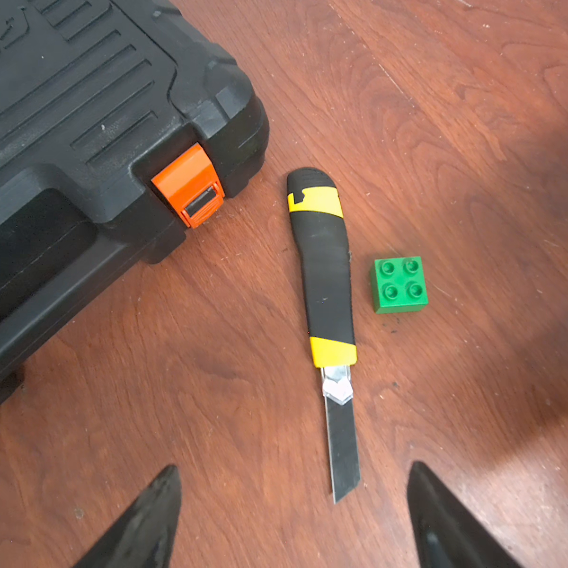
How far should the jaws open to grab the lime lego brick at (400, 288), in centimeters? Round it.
about 3 cm

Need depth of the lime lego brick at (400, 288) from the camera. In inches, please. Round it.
about 8 in

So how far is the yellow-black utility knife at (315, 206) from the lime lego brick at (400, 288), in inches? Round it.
about 3 in

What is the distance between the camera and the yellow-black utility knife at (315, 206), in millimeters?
about 235 mm

